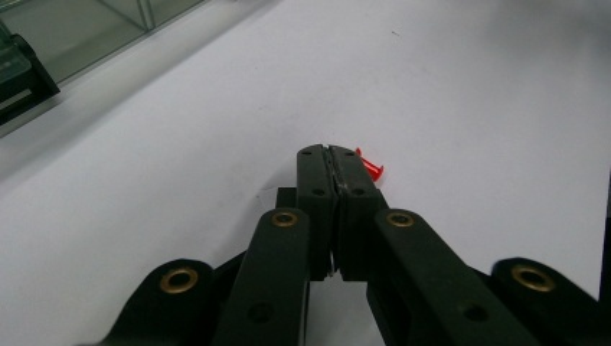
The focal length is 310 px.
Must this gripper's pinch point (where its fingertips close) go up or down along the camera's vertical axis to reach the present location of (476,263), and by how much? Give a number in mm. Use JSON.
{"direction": "down", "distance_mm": 30}

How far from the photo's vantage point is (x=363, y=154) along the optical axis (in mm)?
126

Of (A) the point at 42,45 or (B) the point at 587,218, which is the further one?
(B) the point at 587,218

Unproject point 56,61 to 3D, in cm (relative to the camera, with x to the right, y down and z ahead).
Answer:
(-8.8, -4.0, 11.0)

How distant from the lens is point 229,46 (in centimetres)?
14.3

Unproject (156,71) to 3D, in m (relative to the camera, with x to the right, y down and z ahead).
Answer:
(-0.062, -0.042, 0.129)

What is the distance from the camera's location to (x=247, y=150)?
118 mm

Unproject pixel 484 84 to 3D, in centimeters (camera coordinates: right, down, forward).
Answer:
(9.3, -4.6, 16.1)

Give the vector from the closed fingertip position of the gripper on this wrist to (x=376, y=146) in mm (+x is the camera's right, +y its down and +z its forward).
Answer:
(20, -13, 18)

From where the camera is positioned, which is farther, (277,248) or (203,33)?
(203,33)

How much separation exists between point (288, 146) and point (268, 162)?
1.1 centimetres

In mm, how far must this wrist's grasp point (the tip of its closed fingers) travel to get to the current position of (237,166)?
35

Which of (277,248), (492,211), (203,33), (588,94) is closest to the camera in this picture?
(277,248)

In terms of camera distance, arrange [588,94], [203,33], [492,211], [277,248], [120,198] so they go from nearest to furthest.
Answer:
[277,248] → [120,198] → [492,211] → [203,33] → [588,94]

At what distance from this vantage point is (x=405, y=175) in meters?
0.125

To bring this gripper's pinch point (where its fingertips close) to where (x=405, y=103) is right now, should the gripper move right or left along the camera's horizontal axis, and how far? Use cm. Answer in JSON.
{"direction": "right", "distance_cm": 3.6}

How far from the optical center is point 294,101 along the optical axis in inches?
5.26

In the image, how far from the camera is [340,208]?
3.10 inches

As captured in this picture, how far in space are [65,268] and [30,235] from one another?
15 millimetres

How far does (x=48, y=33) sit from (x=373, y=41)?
0.446 ft

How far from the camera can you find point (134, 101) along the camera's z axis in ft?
0.394

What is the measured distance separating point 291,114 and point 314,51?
42mm

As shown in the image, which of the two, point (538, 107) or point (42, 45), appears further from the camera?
point (538, 107)

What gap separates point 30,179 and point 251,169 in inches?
2.76

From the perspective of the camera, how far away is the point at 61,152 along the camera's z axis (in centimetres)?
10.5

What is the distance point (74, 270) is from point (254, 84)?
92 millimetres

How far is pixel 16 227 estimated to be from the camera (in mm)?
92
